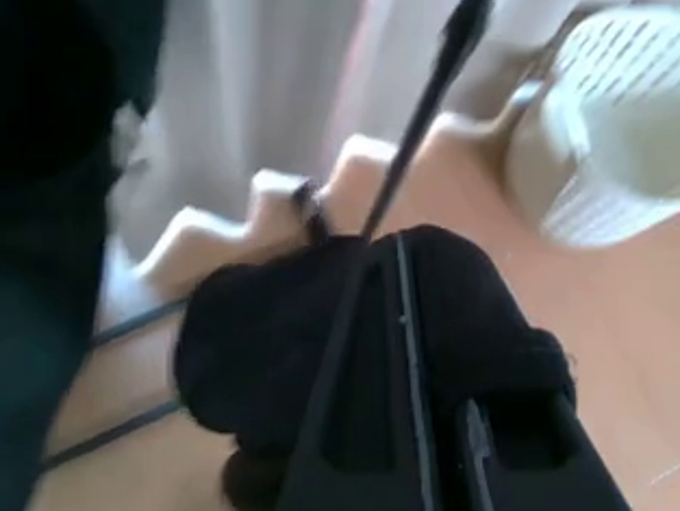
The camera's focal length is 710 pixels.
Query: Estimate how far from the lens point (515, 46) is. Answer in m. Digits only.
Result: 1.25
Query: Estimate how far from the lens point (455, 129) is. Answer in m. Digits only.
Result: 1.53
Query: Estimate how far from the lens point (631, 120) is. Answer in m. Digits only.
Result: 1.52
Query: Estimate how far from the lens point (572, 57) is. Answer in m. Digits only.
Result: 1.39
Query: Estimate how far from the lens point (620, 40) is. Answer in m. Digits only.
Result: 1.36
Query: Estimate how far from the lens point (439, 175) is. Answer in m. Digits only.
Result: 1.50
